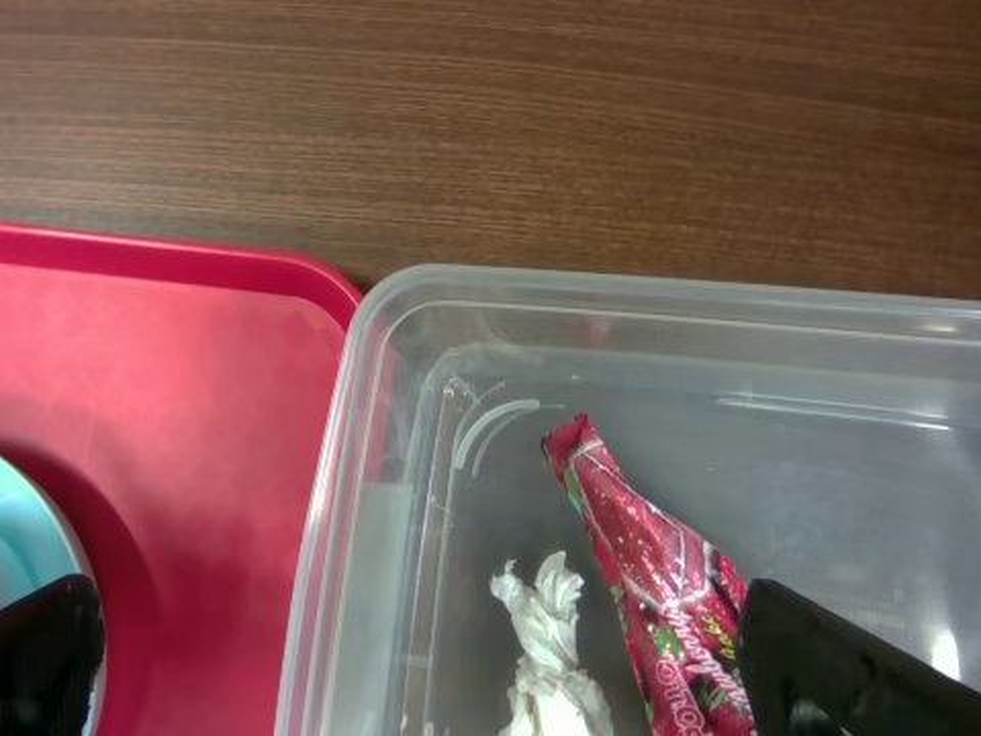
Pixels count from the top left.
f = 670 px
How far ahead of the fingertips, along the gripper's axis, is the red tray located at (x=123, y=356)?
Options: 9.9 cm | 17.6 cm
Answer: 17.6 cm
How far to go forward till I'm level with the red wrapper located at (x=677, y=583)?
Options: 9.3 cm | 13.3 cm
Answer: 9.3 cm
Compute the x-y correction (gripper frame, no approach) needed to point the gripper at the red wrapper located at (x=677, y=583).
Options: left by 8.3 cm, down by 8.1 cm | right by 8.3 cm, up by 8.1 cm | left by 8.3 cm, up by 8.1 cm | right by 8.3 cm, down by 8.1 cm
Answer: right by 8.3 cm, down by 8.1 cm
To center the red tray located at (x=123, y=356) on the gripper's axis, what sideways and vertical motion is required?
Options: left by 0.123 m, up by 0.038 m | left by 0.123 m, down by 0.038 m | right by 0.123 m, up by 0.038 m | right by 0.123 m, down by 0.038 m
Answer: left by 0.123 m, down by 0.038 m
